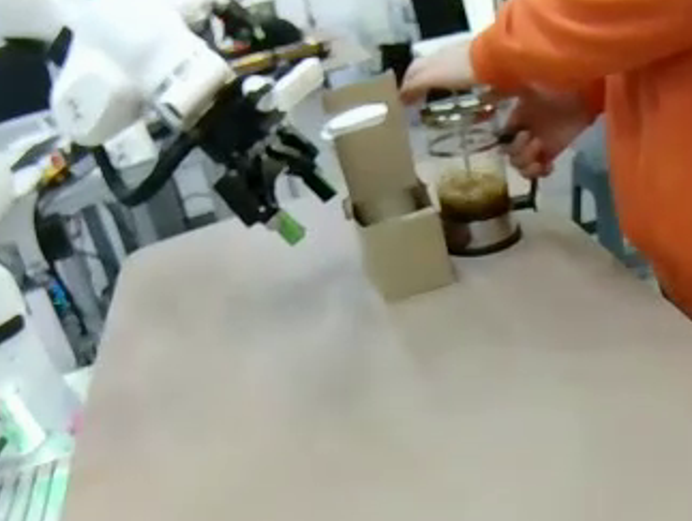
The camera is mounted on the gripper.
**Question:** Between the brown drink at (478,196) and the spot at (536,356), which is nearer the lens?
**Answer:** The spot at (536,356), by the look of it.

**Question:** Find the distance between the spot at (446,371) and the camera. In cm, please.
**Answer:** It's about 69 cm away.

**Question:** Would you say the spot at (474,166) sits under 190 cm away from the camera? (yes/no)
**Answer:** yes

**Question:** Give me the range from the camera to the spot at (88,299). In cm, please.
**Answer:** 255 cm, roughly.

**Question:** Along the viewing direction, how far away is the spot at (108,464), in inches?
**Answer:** It's 28 in away.

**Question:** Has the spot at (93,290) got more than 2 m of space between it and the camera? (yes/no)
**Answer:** yes

